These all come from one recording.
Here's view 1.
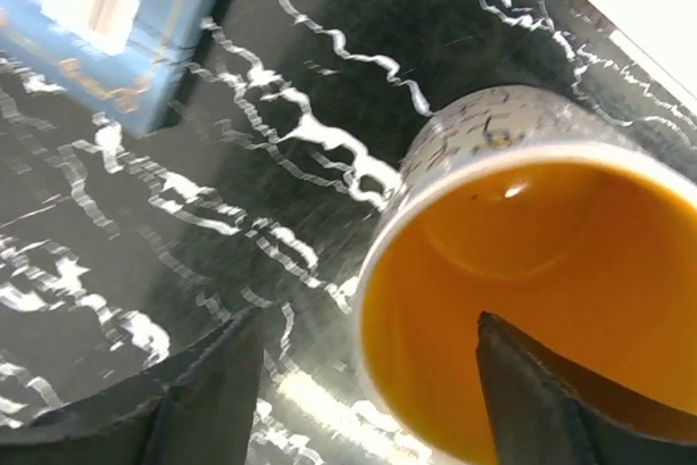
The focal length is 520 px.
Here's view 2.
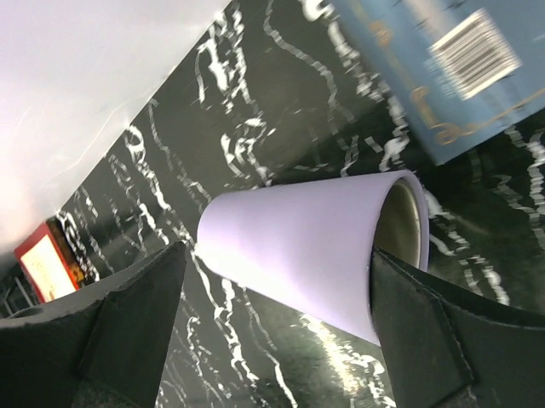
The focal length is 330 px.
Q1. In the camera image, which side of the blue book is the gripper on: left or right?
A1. left

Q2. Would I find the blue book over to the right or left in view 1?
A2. left

